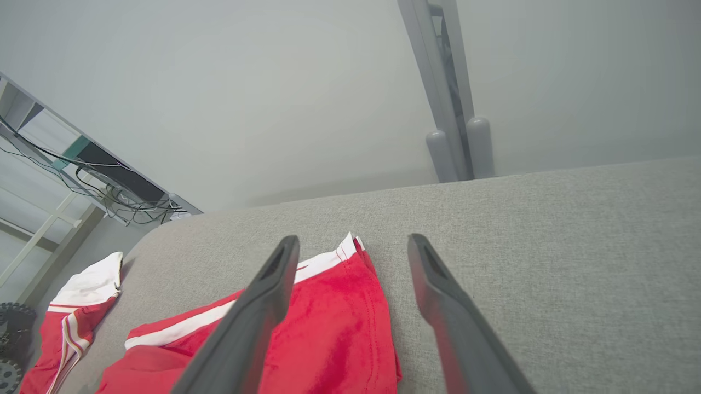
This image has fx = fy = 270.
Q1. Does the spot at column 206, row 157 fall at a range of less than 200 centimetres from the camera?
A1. yes

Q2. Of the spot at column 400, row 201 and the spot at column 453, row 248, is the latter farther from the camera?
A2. no

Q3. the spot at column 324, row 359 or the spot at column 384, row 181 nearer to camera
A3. the spot at column 324, row 359

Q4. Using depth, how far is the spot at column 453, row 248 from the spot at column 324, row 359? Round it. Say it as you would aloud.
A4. fifteen centimetres

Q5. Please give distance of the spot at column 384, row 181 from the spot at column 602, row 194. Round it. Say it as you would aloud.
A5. forty-four centimetres

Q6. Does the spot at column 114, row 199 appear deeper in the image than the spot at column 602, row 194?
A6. yes

